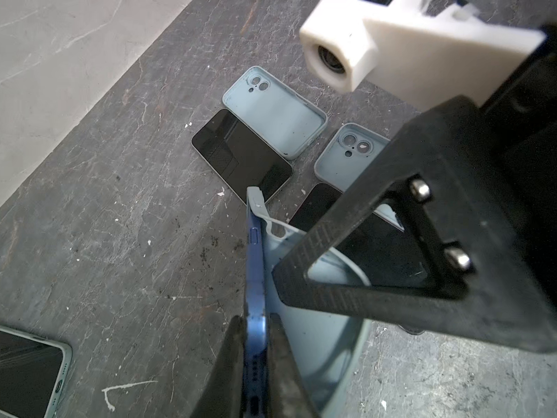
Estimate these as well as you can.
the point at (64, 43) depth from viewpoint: 34 centimeters.
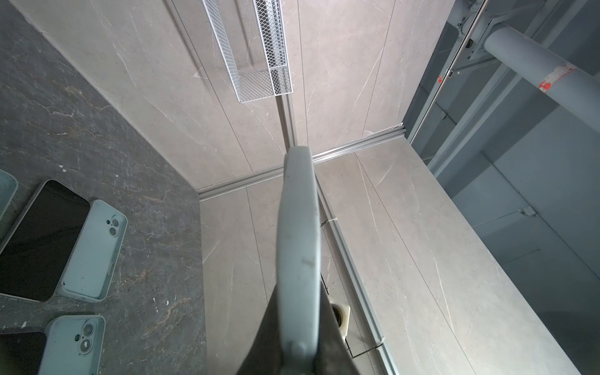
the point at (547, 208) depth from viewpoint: 224 centimeters.
